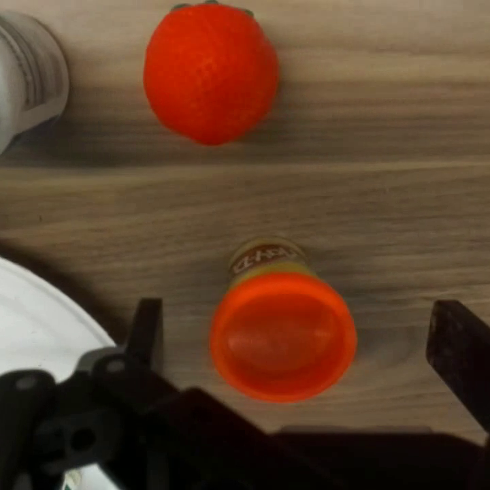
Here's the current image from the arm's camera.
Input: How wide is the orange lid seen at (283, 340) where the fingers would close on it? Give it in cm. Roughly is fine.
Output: Somewhere near 5 cm.
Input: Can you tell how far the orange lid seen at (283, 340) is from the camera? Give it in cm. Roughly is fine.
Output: Looks like 18 cm.
